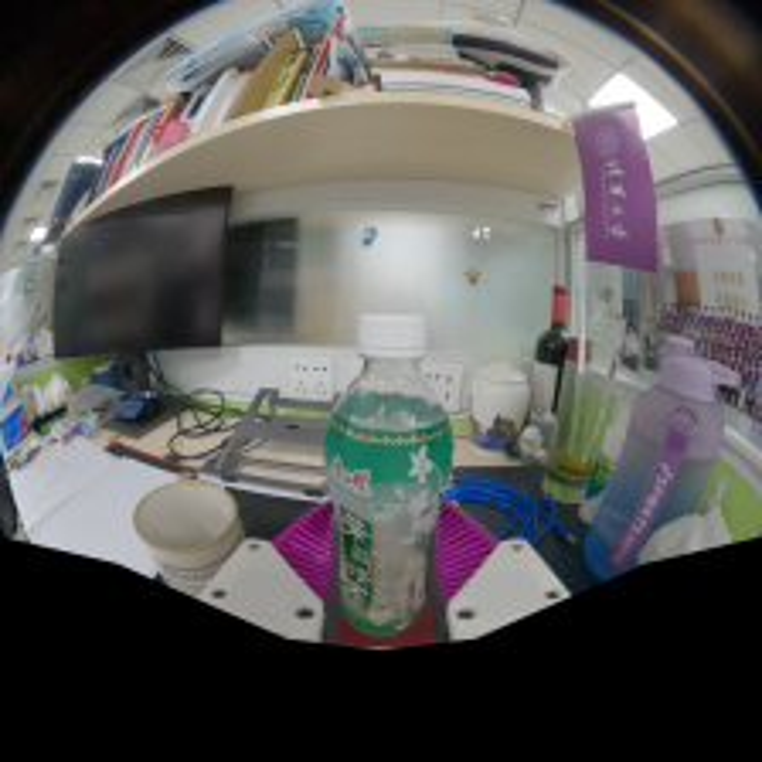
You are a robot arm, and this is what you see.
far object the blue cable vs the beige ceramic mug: the blue cable
